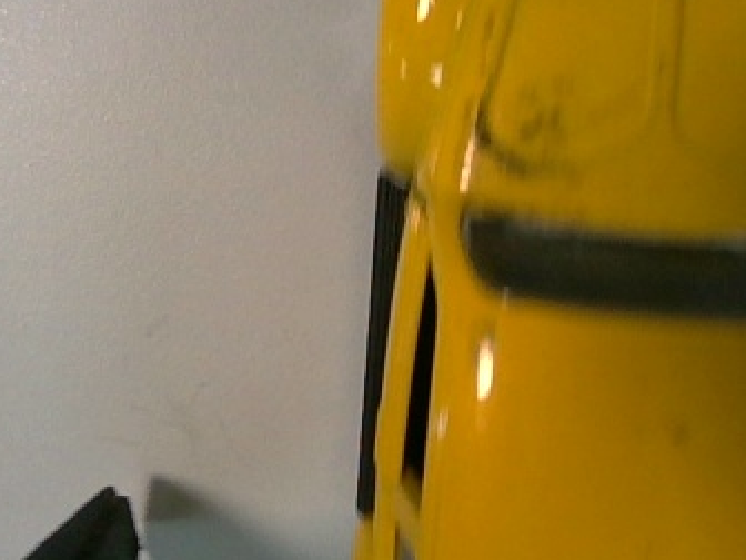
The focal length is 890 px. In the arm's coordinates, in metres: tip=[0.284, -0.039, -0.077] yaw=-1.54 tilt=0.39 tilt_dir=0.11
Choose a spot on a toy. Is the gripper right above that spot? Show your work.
Toy: at (651, 425)
Where the gripper would land: (434, 498)
Offset right in the image ~ 0.015 m
Offset up in the image ~ 0.018 m
Image right, in the arm's axes = (cos(yaw), sin(yaw)) = (cos(-1.54), sin(-1.54)) = (0.031, -1.000)
Image up, in the arm's axes = (-sin(yaw), cos(yaw)) = (1.000, 0.031)
Move = offset right * image right + offset up * image up = 0.015 * (0.031, -1.000) + 0.018 * (1.000, 0.031) = (0.018, -0.014) m
Target = tip + move = (0.284, -0.039) + (0.018, -0.014) = (0.302, -0.053) m
Distance to move = sqrt(0.018**2 + (-0.014)**2) = 0.023 m
Lined up (within 0.02 m)? 0.023 >= 0.02, so no
